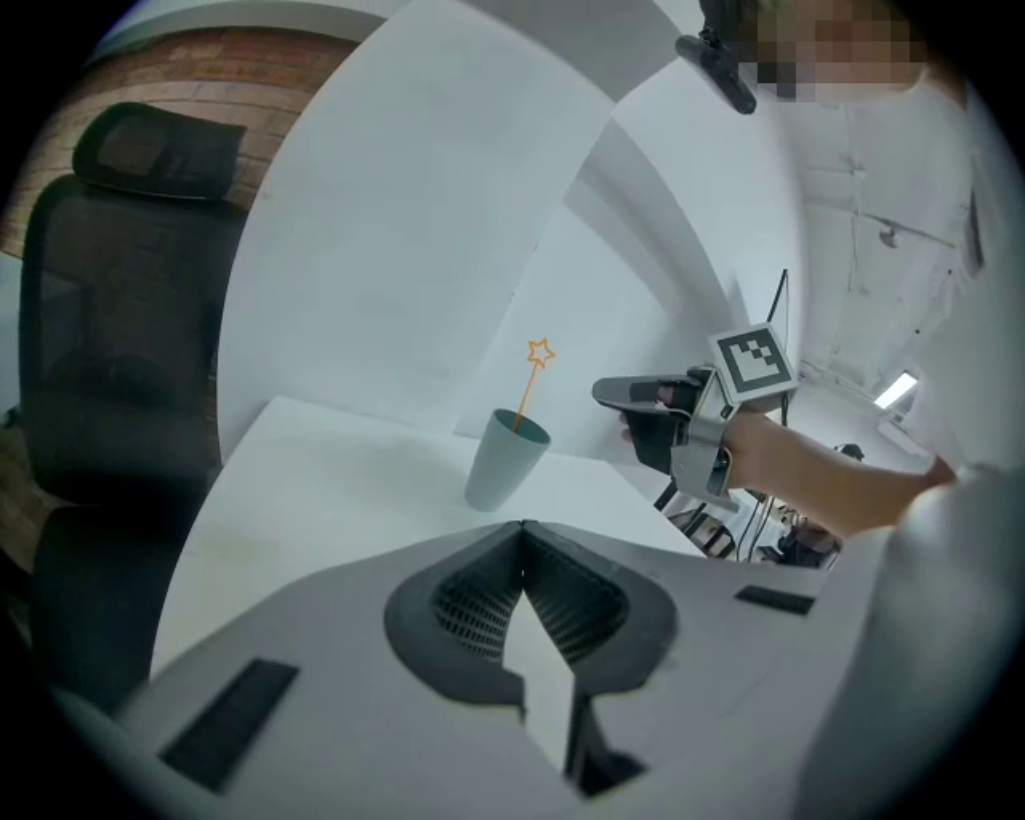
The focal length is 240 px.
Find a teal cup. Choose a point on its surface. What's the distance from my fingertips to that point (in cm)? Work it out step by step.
Where the fingertips would meet: at (530, 519), depth ≈ 11.0 cm
Teal cup: at (506, 458), depth ≈ 25.9 cm
Forward = object depth - fingertip depth = 25.9 - 11.0 = 14.9 cm
Right of the fingertips ≈ -1.5 cm
Down from the fingertips ≈ 0.1 cm
Straight-line distance = √(forward² + right² + down²) = √(14.9² + (-1.5)² + 0.1²) = 15.0 cm
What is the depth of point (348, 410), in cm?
33.9
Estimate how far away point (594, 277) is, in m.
0.59
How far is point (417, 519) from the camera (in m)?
0.24
